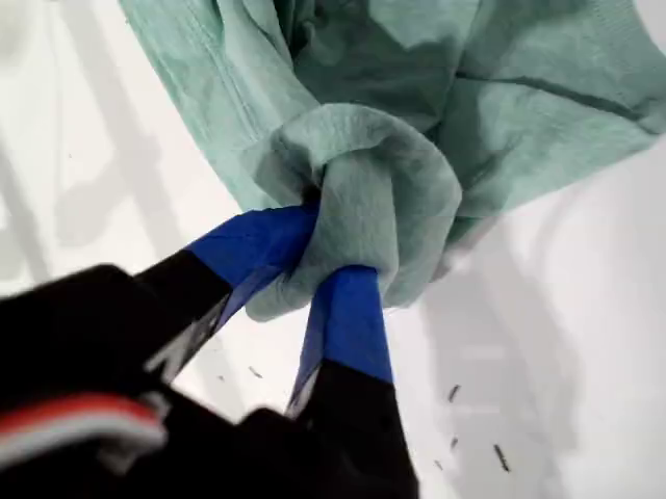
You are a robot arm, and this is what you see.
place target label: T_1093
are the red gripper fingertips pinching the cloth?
fingertips are blue, not red
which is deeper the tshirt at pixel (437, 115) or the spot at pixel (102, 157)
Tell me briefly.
The spot at pixel (102, 157), by depth.
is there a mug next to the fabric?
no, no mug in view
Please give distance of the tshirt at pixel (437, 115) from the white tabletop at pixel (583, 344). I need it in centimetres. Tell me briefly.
The distance is about 12.4 cm.
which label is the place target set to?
The place target is labelled T_1093.
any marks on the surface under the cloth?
Yes, there are a few short dark marks or bits scattered on it.
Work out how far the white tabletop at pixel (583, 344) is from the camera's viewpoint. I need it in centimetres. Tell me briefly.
I'd say 23.6 cm.
